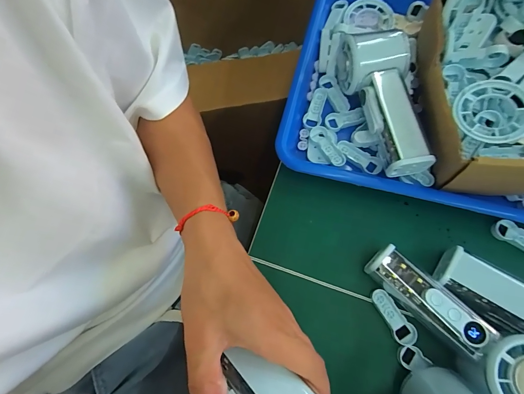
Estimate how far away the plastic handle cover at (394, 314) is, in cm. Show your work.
Edges: (373, 291), (414, 344)
Real size: about 6.0 cm
Size in pixels = sqrt((414 - 373)^2 + (344 - 291)^2) = 67 px
Focal length: about 300 px
Depth = focal length * real size / size in pixels = 300 * 6.0 / 67 = 26.9 cm
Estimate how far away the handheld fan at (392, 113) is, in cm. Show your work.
Edges: (367, 32), (398, 176)
Real size: about 14.7 cm
Size in pixels = sqrt((398 - 367)^2 + (176 - 32)^2) = 147 px
Depth = focal length * real size / size in pixels = 300 * 14.7 / 147 = 30.0 cm
